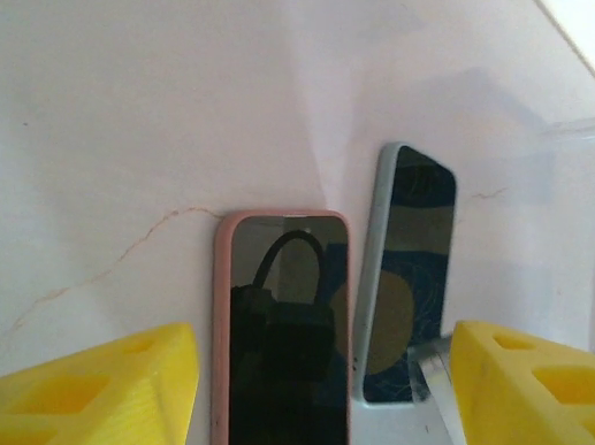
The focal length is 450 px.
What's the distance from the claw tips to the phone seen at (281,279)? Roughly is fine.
11 centimetres
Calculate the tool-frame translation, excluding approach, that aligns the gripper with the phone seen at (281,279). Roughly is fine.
left 2 centimetres / down 6 centimetres
